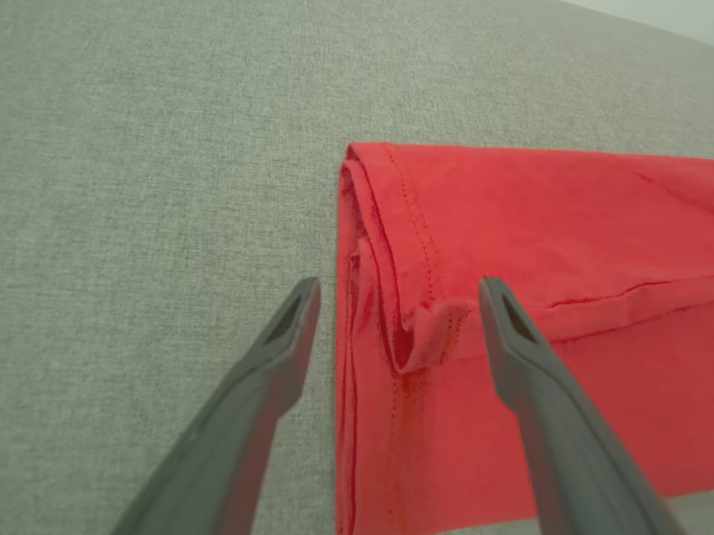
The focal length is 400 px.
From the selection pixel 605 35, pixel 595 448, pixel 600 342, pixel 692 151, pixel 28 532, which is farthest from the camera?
pixel 605 35

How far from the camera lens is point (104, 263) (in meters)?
0.135

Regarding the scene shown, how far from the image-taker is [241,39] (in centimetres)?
19.3

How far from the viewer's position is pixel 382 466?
11.9 cm

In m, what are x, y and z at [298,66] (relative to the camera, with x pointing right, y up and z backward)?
(-0.028, 0.096, -0.189)

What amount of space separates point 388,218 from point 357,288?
0.026m

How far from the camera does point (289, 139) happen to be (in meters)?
0.166

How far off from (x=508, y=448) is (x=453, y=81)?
6.87 inches

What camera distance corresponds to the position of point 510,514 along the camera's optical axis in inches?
4.84

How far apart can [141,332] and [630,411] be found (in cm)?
16.9

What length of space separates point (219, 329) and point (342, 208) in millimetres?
61

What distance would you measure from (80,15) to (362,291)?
192 millimetres

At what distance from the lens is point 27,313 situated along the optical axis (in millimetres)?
126

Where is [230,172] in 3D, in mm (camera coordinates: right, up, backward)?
(-48, 36, -155)

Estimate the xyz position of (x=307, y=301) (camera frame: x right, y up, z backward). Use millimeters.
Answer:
(-12, -8, -97)

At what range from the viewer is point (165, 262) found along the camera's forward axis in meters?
0.137

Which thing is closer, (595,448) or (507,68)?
(595,448)

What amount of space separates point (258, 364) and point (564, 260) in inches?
4.77

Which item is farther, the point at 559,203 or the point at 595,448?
the point at 559,203

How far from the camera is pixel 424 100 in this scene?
191 millimetres

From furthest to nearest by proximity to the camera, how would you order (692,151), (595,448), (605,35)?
(605,35) → (692,151) → (595,448)

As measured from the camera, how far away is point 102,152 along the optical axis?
15.2 cm

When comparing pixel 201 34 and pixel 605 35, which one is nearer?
pixel 201 34
